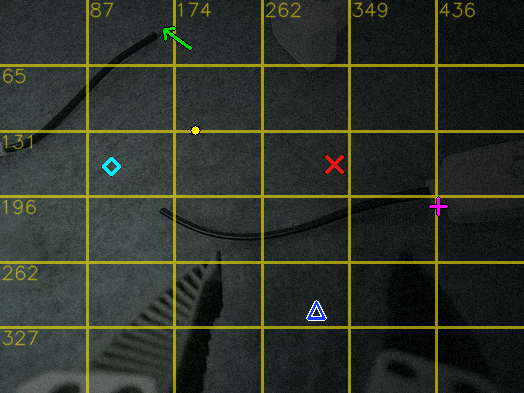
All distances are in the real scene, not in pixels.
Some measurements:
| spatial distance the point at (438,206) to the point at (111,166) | 175 millimeters. |
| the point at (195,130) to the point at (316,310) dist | 122 millimeters. |
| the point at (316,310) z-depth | 159 millimeters. |
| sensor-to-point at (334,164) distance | 189 millimeters. |
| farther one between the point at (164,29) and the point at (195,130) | The point at (164,29). |
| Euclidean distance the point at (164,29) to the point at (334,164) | 167 millimeters. |
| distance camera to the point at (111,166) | 215 millimeters. |
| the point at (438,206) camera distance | 170 millimeters. |
